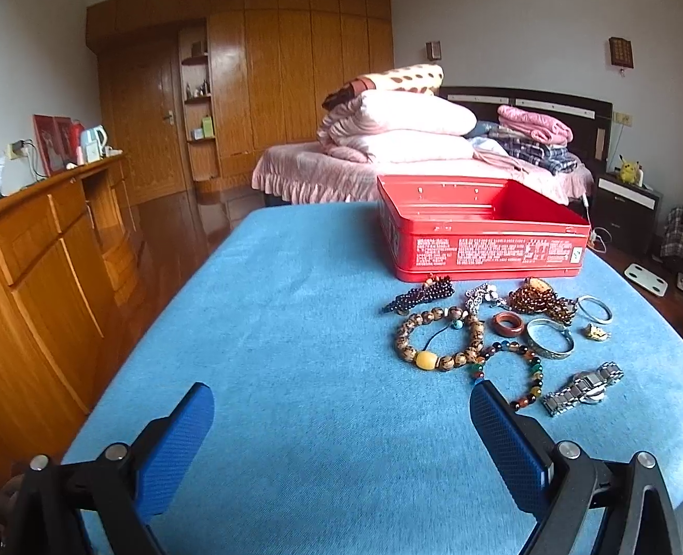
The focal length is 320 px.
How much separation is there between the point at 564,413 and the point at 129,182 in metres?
2.658

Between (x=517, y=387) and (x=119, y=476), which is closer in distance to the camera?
(x=119, y=476)

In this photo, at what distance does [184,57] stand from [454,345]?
387.0 centimetres

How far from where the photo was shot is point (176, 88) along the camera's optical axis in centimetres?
291.1

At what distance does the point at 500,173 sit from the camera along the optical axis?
128.0cm

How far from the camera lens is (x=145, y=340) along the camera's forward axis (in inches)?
10.12

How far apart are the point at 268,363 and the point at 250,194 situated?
127.69 inches

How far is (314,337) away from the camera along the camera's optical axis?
258 mm

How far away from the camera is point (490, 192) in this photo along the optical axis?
500 mm

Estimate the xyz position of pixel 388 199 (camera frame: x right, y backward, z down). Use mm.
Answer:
(57, -374, -94)

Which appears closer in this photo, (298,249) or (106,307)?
(298,249)

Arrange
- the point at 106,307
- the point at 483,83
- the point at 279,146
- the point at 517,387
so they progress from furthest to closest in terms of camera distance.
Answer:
the point at 483,83
the point at 279,146
the point at 106,307
the point at 517,387

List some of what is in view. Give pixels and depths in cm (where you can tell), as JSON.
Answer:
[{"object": "multicolour bead bracelet", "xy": [518, 365]}, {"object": "silver bangle", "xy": [549, 337]}, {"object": "blue cloth-covered table", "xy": [264, 355], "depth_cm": 24.1}, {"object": "wooden sideboard", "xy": [15, 272]}, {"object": "metal watch", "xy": [583, 388], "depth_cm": 17.2}, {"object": "brown bead bracelet", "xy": [437, 336]}]

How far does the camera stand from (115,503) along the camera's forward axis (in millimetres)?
42

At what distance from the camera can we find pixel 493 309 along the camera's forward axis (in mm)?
277

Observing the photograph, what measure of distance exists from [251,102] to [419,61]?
1999 millimetres

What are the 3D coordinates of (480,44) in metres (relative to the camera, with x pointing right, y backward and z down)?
(1.362, -2.306, -2.329)

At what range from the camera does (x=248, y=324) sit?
0.909 feet
